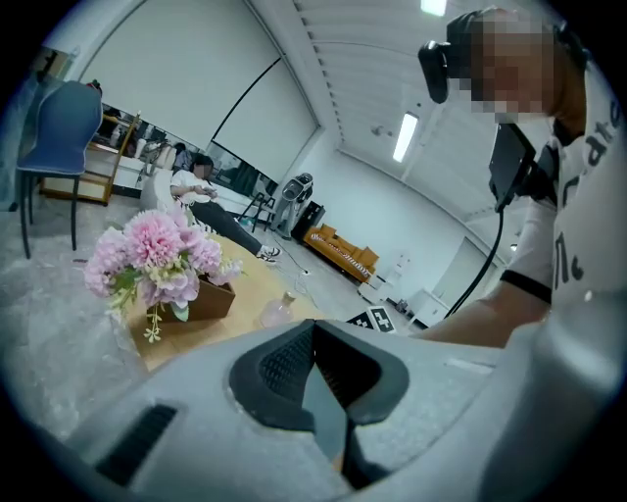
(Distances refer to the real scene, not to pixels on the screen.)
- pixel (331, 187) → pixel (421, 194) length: 2.3 meters
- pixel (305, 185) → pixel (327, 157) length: 1.6 meters
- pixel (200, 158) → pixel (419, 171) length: 3.8 meters
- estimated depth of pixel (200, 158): 1.2 meters
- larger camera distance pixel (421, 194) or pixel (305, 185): pixel (421, 194)
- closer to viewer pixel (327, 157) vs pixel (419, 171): pixel (419, 171)
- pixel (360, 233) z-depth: 3.6 meters
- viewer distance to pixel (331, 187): 3.8 meters
